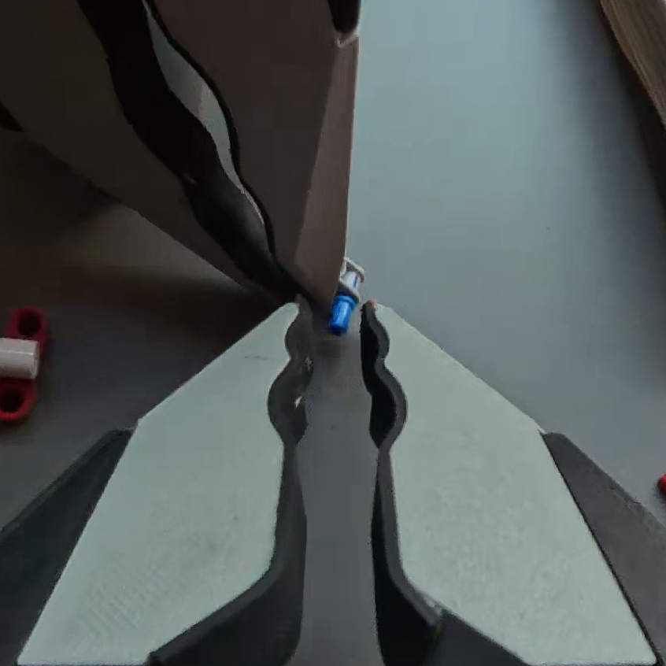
Length of the straight line joining the point at column 285, row 549 and the grey worktop at column 483, row 25?
A. 363 mm
B. 79 mm
C. 778 mm
D. 170 mm

D

Length of the straight line joining the point at column 54, row 393 and the point at column 459, row 74?
A. 137 mm
B. 67 mm

A

Length of the straight line joining the point at column 198, row 590 and the point at column 449, row 618?
A. 45 mm
B. 28 mm

B

Length of the straight line joining the point at column 429, row 1 and the point at column 503, row 523?
A. 73 mm
B. 159 mm

B

Tell me how much more distant the grey worktop at column 483, row 25 is than the point at column 503, row 523.
A. 111 mm
B. 212 mm

A

